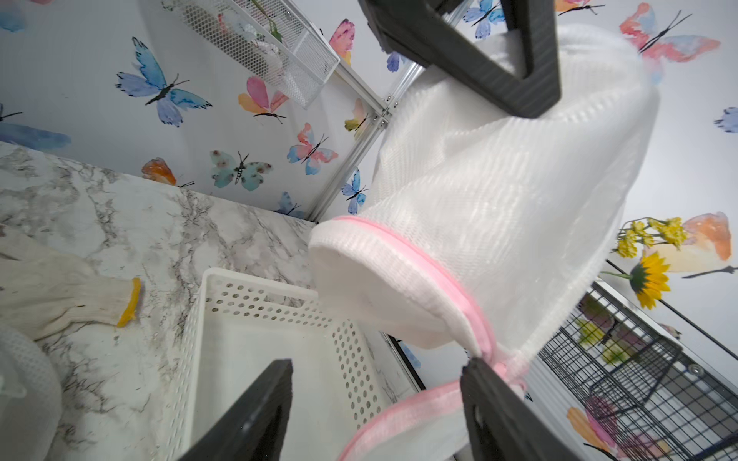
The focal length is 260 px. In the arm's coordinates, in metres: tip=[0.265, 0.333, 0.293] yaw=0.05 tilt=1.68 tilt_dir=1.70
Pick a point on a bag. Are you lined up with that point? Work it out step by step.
Bag: pixel (498, 200)
Spot straight below the gripper: (372, 376)
Error right in the picture ~ 0.001 m
Error up in the picture ~ 0.018 m
Picture right, in the arm's axes = (cos(yaw), sin(yaw)) = (cos(0.05), sin(0.05)) = (0.999, 0.050)
Picture up, in the arm's axes = (-sin(yaw), cos(yaw)) = (-0.050, 0.999)
Move = error right * picture right + error up * picture up = 0.001 * (0.999, 0.050) + 0.018 * (-0.050, 0.999) = (0.000, 0.018) m
Target = tip + move = (0.265, 0.333) + (0.000, 0.018) = (0.265, 0.351) m
Length of the move = sqrt(0.000**2 + 0.018**2) = 0.018 m
Lined up (within 0.02 m)? 0.018 < 0.02, so yes
